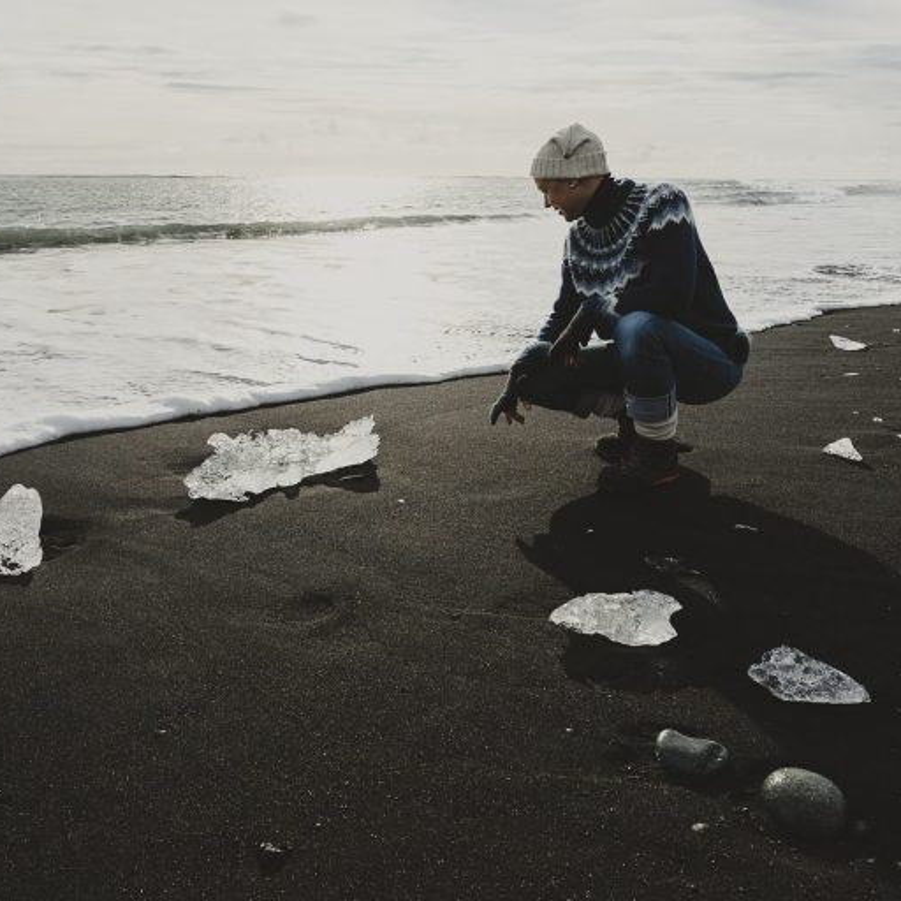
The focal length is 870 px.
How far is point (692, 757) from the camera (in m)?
1.810
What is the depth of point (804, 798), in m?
1.654
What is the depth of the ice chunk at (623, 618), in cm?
235.2
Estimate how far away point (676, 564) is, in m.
2.716
